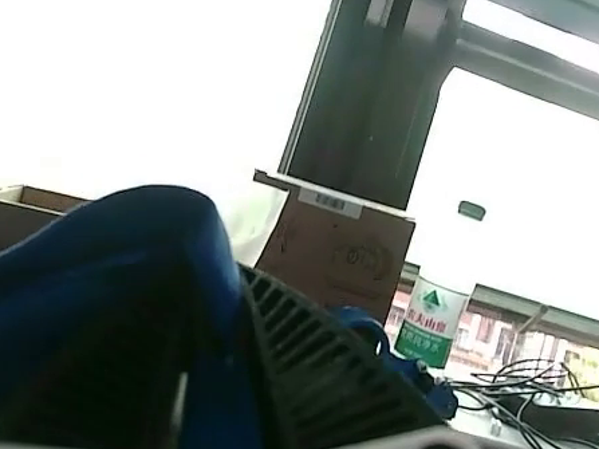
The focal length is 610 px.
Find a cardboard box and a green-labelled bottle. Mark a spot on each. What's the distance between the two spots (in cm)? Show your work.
Cardboard box: at (343, 251), depth ≈ 81.5 cm
Green-labelled bottle: at (428, 319), depth ≈ 81.9 cm
Gap across the image ≈ 14.6 cm
Depth gap = 81.9 − 81.5 = 0.4 cm
Straight-line distance = √(gap across the image² + depth gap²) = √(14.6² + 0.4²) = 14.6 cm
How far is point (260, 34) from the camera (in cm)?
113.4
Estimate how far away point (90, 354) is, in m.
0.099
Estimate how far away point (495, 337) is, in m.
1.077
